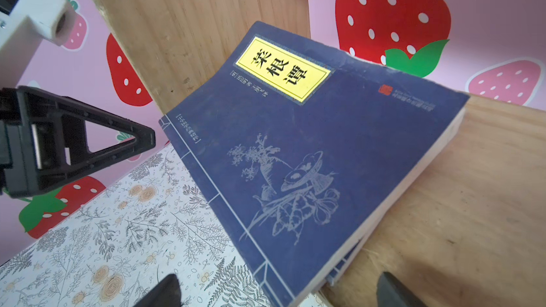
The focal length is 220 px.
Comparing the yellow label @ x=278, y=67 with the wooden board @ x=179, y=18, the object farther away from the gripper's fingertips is the wooden board.
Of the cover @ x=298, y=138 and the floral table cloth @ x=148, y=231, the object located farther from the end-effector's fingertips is the floral table cloth.
